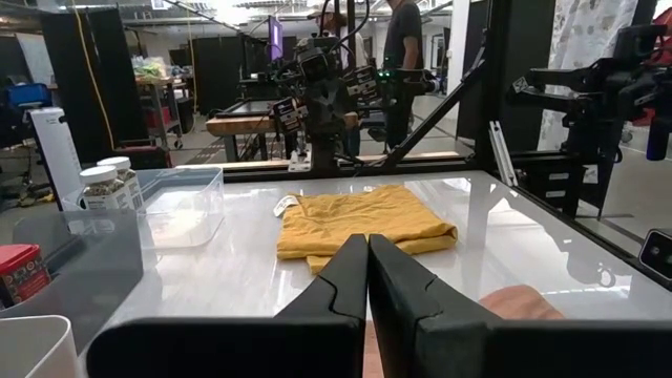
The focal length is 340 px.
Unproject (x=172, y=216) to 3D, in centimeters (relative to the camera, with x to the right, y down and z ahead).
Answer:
(-23.4, 3.5, 48.0)

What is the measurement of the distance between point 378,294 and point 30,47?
5.255 m

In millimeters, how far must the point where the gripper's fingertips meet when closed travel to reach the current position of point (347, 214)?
446

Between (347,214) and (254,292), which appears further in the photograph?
(347,214)

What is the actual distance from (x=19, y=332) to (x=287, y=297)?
0.710 ft

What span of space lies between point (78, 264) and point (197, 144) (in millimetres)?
5043

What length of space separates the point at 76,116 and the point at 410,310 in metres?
4.480

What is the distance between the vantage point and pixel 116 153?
3.323m

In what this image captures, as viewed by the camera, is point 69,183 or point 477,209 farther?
point 69,183

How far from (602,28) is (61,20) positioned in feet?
15.562

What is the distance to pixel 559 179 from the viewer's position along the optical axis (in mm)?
780

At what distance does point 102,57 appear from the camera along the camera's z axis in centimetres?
343.4

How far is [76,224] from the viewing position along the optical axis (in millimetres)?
428

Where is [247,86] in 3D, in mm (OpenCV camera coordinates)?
(-805, -934, 3006)

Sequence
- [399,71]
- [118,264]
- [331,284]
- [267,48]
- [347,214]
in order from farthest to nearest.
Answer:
[267,48] → [399,71] → [347,214] → [118,264] → [331,284]

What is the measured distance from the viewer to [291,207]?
586 mm

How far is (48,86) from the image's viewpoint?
12.605 ft

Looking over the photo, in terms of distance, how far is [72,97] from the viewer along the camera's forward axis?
136.54 inches

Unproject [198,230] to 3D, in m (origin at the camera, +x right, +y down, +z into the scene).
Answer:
(-0.202, 0.056, 0.492)

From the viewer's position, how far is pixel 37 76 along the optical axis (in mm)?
3795

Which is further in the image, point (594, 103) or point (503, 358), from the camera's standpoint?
point (594, 103)

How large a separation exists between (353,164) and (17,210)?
11.390 ft

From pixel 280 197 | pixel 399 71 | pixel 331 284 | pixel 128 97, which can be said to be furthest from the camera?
pixel 128 97

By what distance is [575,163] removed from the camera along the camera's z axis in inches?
30.33

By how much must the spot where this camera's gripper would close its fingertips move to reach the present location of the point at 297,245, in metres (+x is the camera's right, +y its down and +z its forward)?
(-0.064, 0.051, 0.341)

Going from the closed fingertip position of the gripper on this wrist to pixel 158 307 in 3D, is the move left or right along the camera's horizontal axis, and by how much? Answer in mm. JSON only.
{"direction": "left", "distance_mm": 205}

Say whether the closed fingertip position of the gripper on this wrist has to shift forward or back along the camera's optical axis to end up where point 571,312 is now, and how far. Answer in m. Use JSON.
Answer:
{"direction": "forward", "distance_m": 0.218}
